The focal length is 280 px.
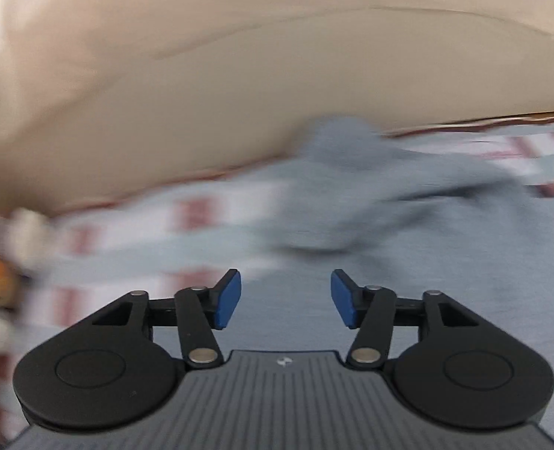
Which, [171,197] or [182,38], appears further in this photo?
[171,197]

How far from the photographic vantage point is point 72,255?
1.275 ft

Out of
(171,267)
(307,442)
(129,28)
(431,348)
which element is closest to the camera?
(307,442)

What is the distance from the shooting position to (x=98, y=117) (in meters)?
0.295

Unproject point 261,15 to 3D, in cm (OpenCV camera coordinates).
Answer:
(-1.9, -23.9, 24.9)

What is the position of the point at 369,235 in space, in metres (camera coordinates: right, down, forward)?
(0.104, 0.012, 0.302)

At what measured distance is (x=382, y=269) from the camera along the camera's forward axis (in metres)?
0.283

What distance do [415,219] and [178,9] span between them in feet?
1.190

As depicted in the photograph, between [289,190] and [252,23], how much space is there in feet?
0.759

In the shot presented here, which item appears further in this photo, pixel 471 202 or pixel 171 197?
pixel 171 197

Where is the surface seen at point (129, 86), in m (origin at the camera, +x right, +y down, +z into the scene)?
(-0.184, -0.172, 0.279)

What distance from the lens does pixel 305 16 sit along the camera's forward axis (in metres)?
0.257

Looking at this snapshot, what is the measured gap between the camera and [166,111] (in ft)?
1.049

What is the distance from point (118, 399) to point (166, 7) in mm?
341

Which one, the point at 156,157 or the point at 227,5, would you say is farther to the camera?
the point at 156,157

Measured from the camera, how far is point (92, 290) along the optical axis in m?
0.344

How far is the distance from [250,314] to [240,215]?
146mm

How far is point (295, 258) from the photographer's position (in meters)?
0.320

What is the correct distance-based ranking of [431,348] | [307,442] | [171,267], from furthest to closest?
[171,267]
[431,348]
[307,442]

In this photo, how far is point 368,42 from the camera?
0.289m

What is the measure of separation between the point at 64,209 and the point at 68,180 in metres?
0.078

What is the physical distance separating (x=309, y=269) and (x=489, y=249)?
0.228 m

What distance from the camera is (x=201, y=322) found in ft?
0.260
